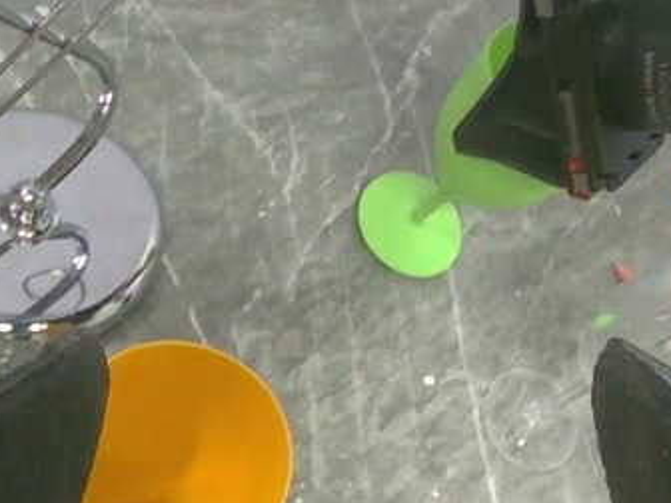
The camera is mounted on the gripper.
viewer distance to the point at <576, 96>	0.334 m
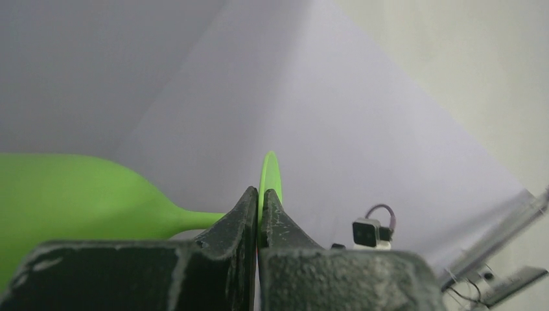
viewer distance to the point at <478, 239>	0.826 m
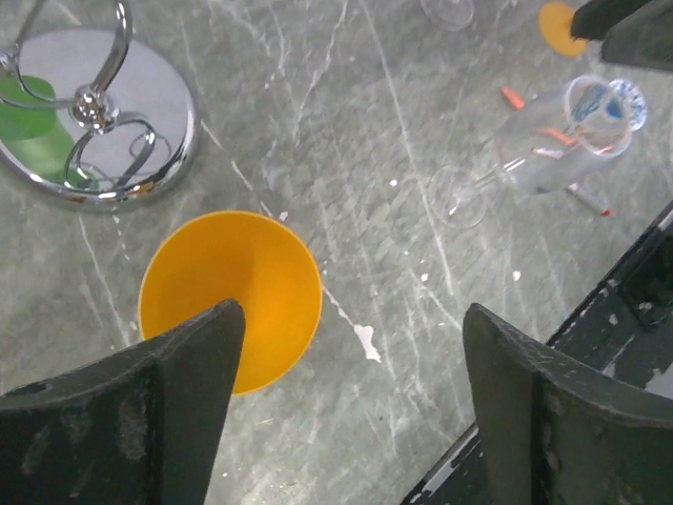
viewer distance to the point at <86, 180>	0.345 m
